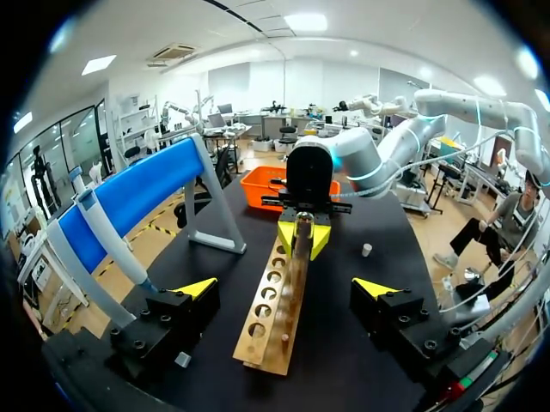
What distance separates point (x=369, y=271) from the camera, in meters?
0.37 metres

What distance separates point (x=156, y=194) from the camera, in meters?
0.21 metres

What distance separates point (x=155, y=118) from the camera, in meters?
3.28 metres

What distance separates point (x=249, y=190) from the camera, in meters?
0.53 metres

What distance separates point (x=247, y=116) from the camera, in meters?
4.62 metres

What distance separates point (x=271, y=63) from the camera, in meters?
3.80 metres

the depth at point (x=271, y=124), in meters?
3.71 metres

